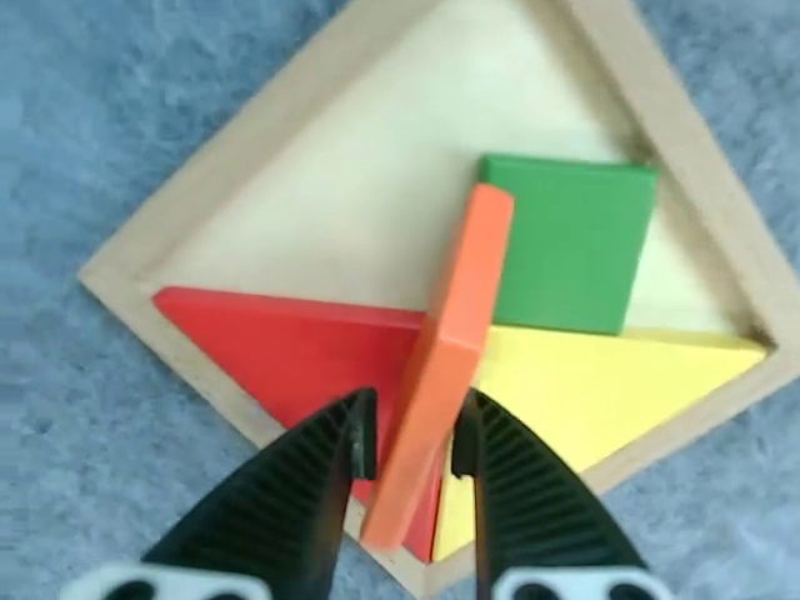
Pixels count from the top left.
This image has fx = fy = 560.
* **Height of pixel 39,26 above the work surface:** 0.0 inches
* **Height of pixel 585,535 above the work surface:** 2.2 inches
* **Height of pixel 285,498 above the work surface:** 2.0 inches
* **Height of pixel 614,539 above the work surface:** 2.3 inches
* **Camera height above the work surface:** 4.9 inches
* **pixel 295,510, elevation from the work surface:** 2.1 inches
